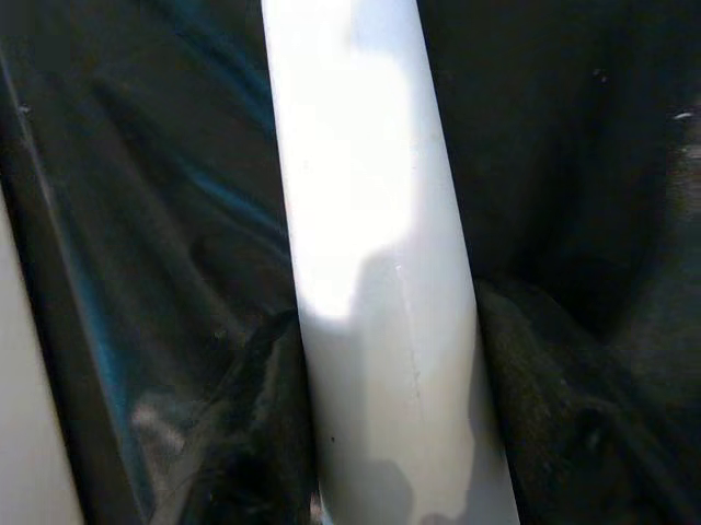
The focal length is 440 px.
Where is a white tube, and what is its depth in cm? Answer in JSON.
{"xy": [408, 443], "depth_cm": 7.2}
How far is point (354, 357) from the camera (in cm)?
7.5
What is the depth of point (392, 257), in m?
0.076
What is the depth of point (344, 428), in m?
0.075
